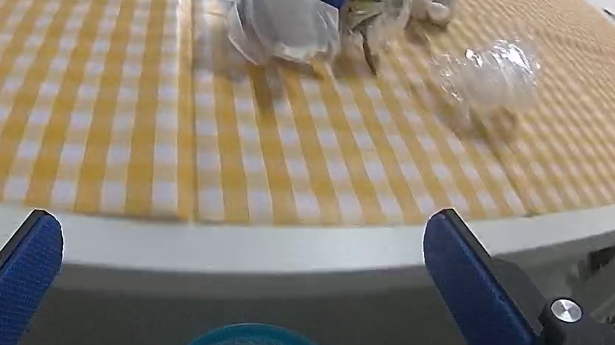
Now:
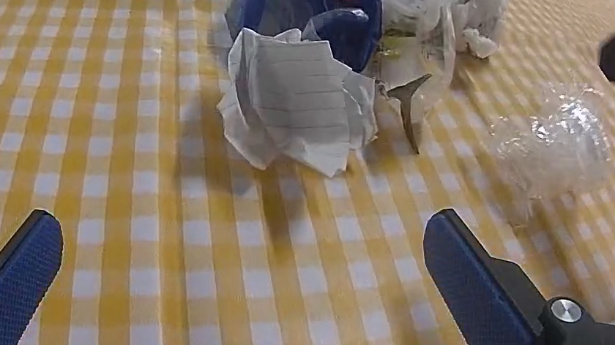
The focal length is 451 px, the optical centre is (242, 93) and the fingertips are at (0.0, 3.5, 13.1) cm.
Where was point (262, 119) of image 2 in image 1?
[256, 30]
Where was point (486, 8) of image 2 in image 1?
out of view
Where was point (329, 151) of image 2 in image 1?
[303, 51]
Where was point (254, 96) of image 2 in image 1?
[250, 16]
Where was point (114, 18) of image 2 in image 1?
out of view
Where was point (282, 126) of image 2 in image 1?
[270, 36]
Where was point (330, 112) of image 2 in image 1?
[304, 27]
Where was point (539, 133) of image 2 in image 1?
[473, 61]
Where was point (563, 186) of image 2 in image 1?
[496, 102]
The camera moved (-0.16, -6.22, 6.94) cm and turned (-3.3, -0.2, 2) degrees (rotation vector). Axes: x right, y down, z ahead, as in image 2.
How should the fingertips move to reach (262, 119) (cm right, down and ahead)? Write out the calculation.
Same point in image 1: (256, 30)
Lens distortion: small
With the camera's turn undone = (256, 30) rotated by (3.3, 0.2, -2) degrees = (255, 3)
Disparity in y = 3 - 119 = -116 px
Pixels from centre = 3 - 93 = -90 px
Depth = (focal length * move down - pixels from centre * move ahead) / disparity = (451 * (-6.22) - (-90) * 6.94) / (-116) = (-2805.22 - (-624.6)) / (-116) = -2180.62 / (-116) = 18.8 cm
Right of the camera = (x - centre x) * depth / focal length = (262 - 242) * 18.8 / 451 = 0.8 cm
Down from the camera = (y - centre y) * depth / focal length = (119 - 93) * 18.8 / 451 = 1.1 cm
From the fingertips = (right, down, depth) - fingertips = (0.8, 1.1, 18.8) - (0.0, 3.5, 13.1) = (0.8, -2.4, 5.7) cm
Is that point where the fingertips would close? no
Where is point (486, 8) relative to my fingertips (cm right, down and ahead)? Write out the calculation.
Same point in image 1: out of view, so can't triangulate
Estimated depth: about 28.4 cm
Right of the camera: about 17.4 cm
Down from the camera: about -6.1 cm
From the fingertips = (right, down, depth) - fingertips = (17.4, -6.1, 28.4) - (0.0, 3.5, 13.1) = (17.4, -9.6, 15.3) cm
Is that point where the fingertips would close? no
